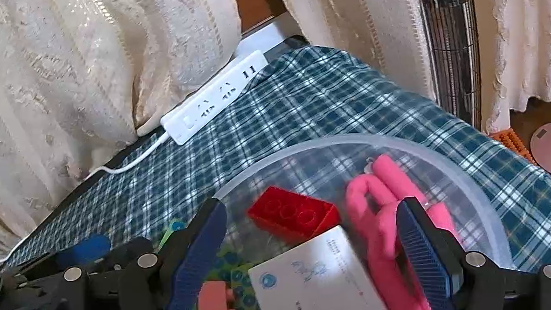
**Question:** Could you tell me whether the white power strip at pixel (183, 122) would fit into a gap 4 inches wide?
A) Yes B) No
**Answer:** A) Yes

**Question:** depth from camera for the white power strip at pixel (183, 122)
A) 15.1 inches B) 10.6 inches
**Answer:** A) 15.1 inches

